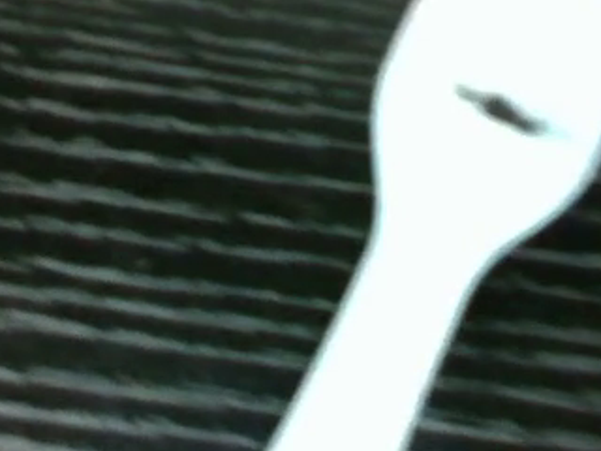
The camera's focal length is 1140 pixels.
Distance of the surface at x=446, y=339 from the lens in cm? Number only. 14.2
Distance of the surface at x=98, y=341 relative to the surface at x=564, y=190 in cm? Number only. 6.1
Please tell me the depth of the surface at x=560, y=215 as seen from the camera. Report lengths in cm. Number only. 14.2
the depth at the surface at x=169, y=217 in cm? Number only. 14.3
